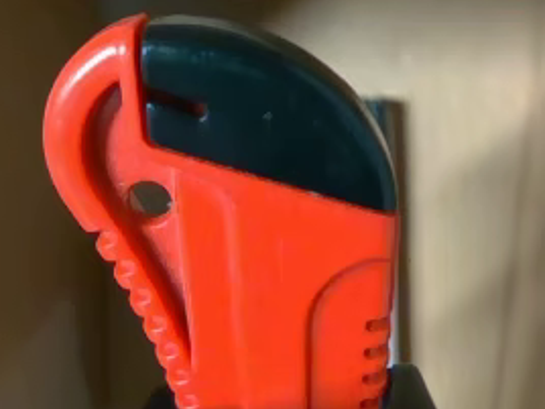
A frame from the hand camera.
**Are the camera and the spot at pixel x=222, y=391 separated by more than 2 in? Write 1 for yes and 0 for no.**
1

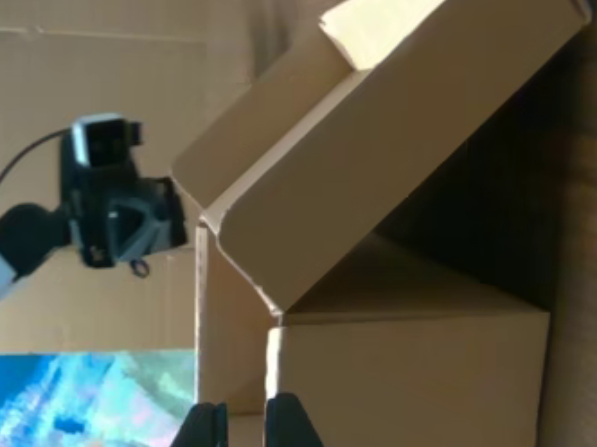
**Are the camera and the spot at pixel x=320, y=99 separated by more than 6.5 in? Write 1 for yes and 0 for no.**
1

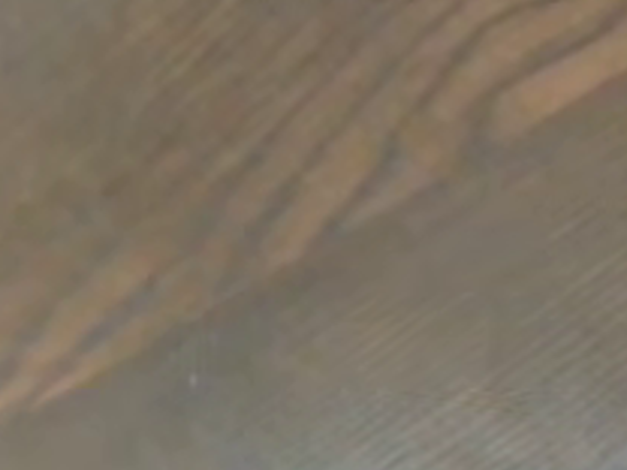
**Are the camera and the spot at pixel x=432, y=64 separated by more than 30 in? Write 1 for yes and 0 for no.**
0

